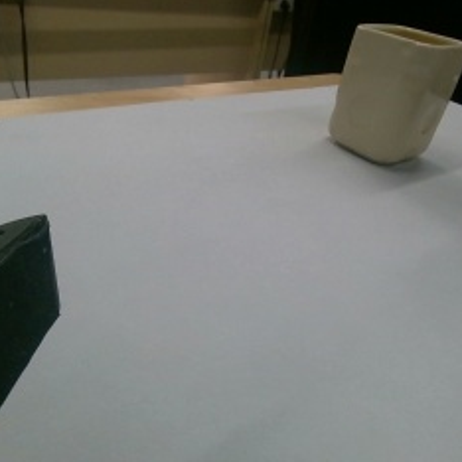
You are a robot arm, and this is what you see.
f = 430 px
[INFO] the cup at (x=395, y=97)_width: 94 mm.
